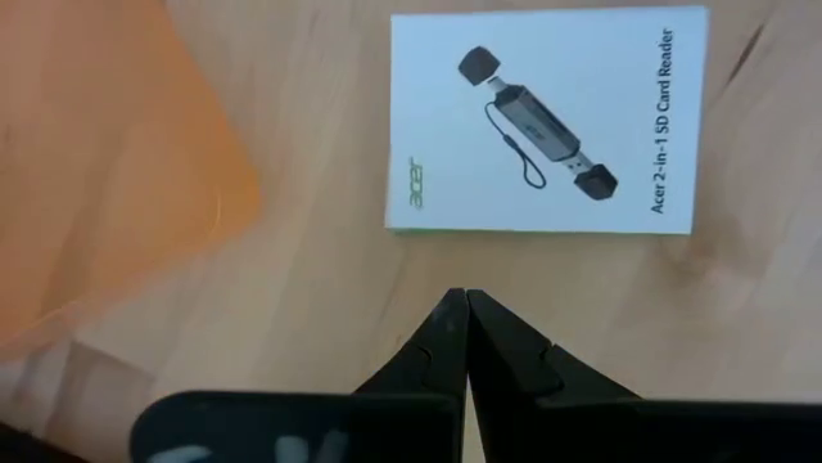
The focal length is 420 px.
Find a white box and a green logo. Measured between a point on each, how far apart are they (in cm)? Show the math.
White box: at (606, 63), depth ≈ 15.2 cm
Green logo: at (415, 171), depth ≈ 16.1 cm
Gap in the image plane ≈ 8.0 cm
Depth gap = 16.1 - 15.2 = 0.9 cm
Total distance = sqrt(gap in the image plane^2 + depth gap^2) = sqrt(8.0^2 + 0.9^2) = 8.1 cm
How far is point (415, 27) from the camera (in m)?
0.158
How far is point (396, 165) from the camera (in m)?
0.161
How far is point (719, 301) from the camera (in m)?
0.170
